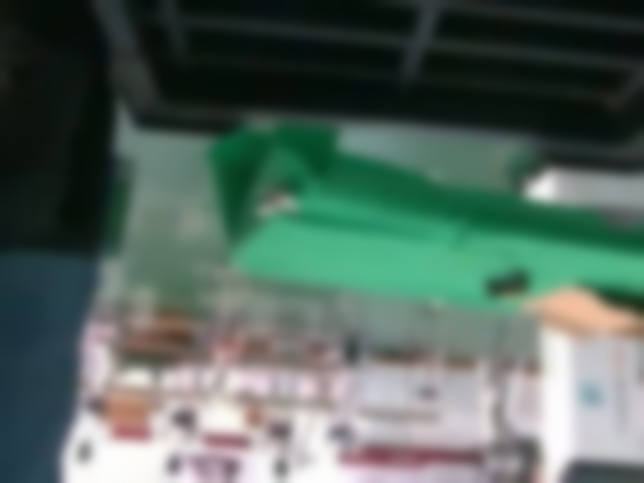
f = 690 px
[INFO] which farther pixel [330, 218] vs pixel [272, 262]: Pixel [272, 262]
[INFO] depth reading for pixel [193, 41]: 42.2 centimetres
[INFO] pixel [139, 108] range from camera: 45.3 centimetres
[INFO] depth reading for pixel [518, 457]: 256.5 centimetres
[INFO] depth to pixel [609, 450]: 226.2 centimetres
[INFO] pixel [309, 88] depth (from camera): 45.1 centimetres
